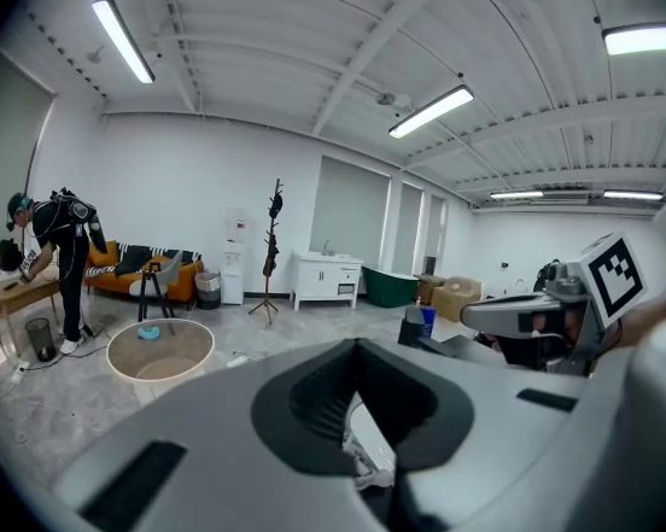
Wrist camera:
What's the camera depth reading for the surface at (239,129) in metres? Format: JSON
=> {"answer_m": 2.2}
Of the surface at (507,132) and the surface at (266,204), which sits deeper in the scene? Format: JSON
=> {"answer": "surface at (266,204)"}
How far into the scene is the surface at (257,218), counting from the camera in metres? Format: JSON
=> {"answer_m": 2.6}
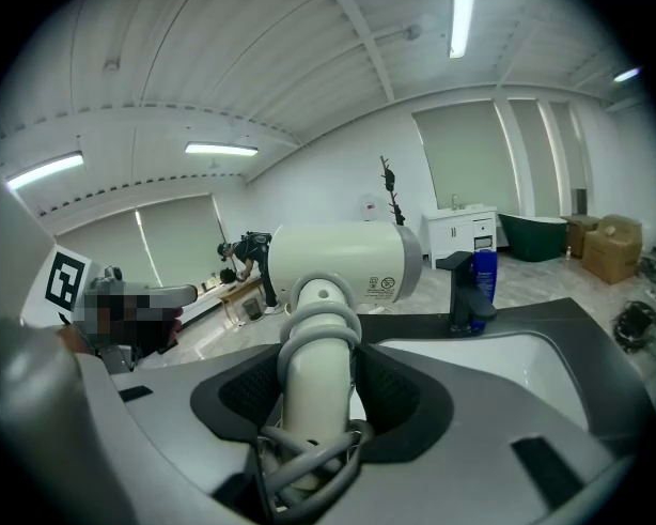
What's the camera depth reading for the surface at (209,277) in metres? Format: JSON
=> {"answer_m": 3.0}
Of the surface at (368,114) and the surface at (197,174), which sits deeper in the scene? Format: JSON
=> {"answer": "surface at (197,174)"}
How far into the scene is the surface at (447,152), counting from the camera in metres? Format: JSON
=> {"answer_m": 1.9}
